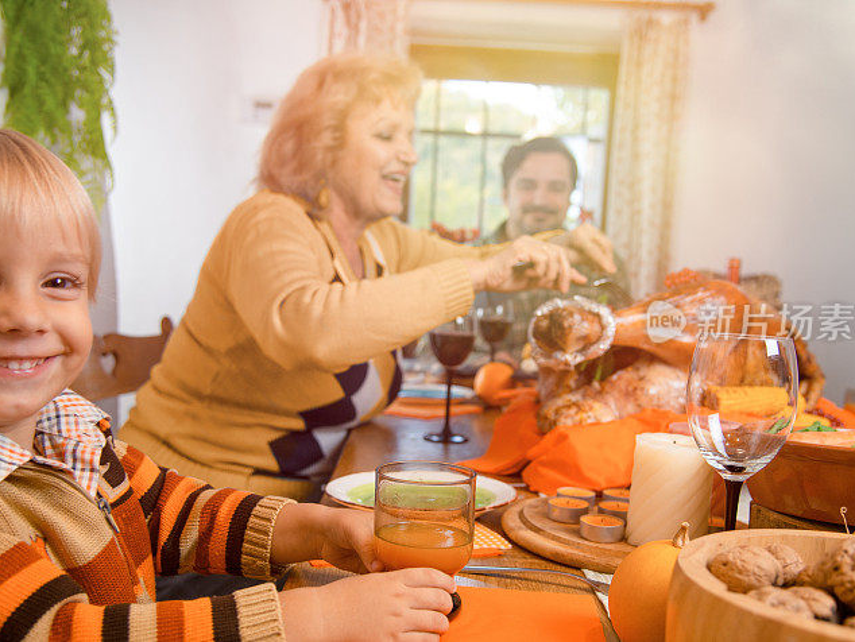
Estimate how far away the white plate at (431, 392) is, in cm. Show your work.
Edge pixels: (399, 391), (474, 393)
Actual size ~ 17.7 cm
Apparent size = sqrt((474 - 399)**2 + (393 - 391)**2) = 75 px
Focal length ~ 690 px
Distance = focal length * actual size / apparent size = 690 * 17.7 / 75 = 162.8 cm
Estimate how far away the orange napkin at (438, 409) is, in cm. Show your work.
Edge pixels: (387, 408), (482, 411)
Actual size ~ 20.4 cm
Apparent size = sqrt((482 - 387)**2 + (411 - 408)**2) = 95 px
Distance = focal length * actual size / apparent size = 690 * 20.4 / 95 = 148.2 cm
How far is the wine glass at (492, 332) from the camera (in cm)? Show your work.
Edge pixels: (482, 306), (494, 361)
Actual size ~ 11.2 cm
Apparent size = sqrt((494 - 482)**2 + (361 - 306)**2) = 56 px
Distance = focal length * actual size / apparent size = 690 * 11.2 / 56 = 138.0 cm
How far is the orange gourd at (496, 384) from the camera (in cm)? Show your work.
Edge pixels: (493, 361), (493, 407)
Actual size ~ 10.2 cm
Apparent size = 407 - 361 = 46 px
Distance = focal length * actual size / apparent size = 690 * 10.2 / 46 = 153.0 cm
